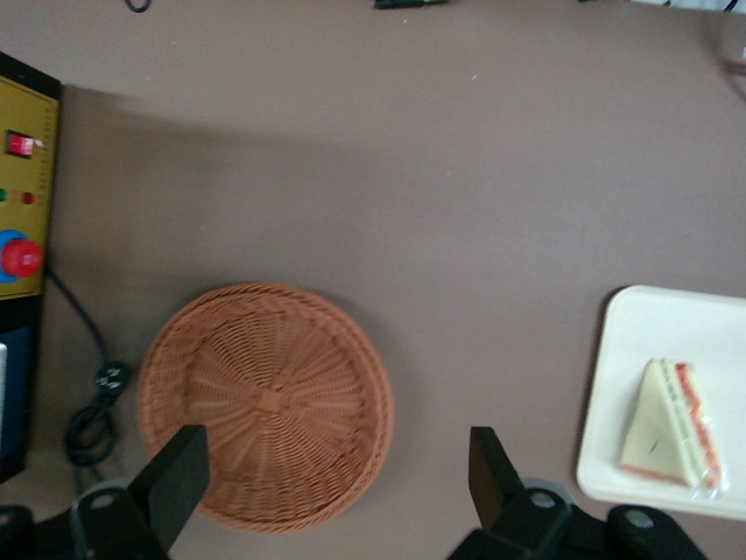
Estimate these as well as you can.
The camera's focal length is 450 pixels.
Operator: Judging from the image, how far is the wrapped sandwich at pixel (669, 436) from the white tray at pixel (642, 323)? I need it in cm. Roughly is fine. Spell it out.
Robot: thirteen centimetres
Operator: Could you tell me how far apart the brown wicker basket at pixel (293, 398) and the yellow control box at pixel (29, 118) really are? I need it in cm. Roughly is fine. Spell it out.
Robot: forty-two centimetres
